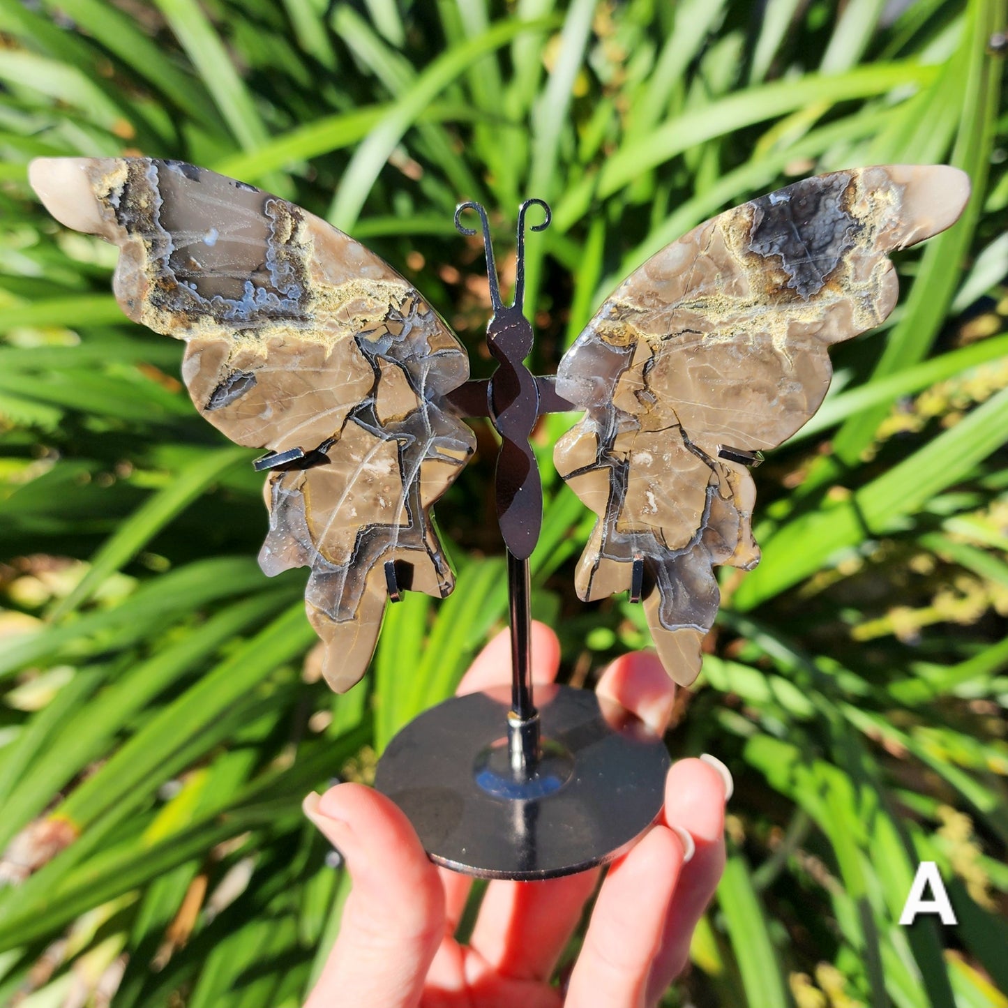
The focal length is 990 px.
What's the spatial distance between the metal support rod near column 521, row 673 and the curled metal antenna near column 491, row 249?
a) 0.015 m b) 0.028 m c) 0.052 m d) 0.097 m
d
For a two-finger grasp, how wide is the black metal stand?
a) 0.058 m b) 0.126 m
a
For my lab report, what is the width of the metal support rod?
0.005 m
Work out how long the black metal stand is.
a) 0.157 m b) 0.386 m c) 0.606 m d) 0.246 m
a
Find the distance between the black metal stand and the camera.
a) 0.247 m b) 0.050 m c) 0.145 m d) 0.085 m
a
